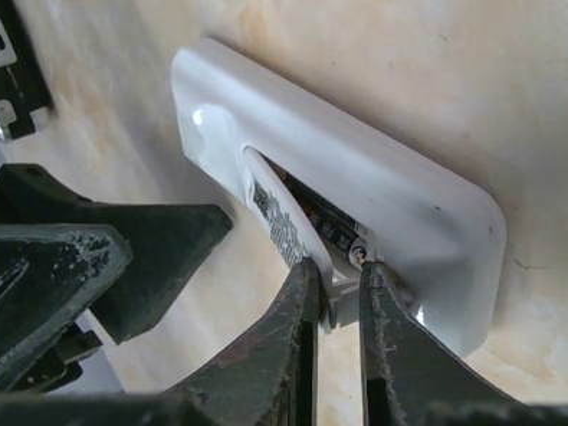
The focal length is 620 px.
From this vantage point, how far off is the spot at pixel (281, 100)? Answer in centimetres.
17.3 centimetres.
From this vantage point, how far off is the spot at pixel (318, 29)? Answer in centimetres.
16.5 centimetres.
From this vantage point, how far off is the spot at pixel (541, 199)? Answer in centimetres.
12.6 centimetres.
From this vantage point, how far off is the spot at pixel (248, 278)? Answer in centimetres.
27.9 centimetres.
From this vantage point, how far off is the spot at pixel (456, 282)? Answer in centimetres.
13.8 centimetres.
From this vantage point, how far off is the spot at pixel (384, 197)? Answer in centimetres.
14.6 centimetres.
